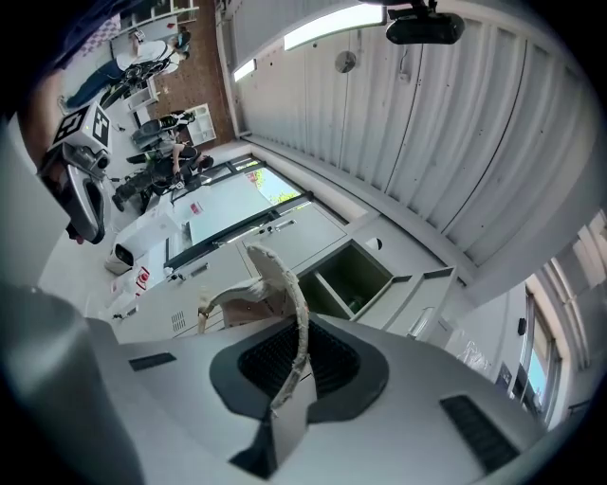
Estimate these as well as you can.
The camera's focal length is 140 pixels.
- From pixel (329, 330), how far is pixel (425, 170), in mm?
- Roughly 1560 millimeters
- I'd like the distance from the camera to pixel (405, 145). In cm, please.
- Roughly 99.6 centimeters
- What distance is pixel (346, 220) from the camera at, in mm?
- Roughly 1776 millimeters
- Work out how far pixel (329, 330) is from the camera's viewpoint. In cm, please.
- Roughly 8.0 centimeters
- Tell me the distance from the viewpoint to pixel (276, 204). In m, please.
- Roughly 2.136 meters
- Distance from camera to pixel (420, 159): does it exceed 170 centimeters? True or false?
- False
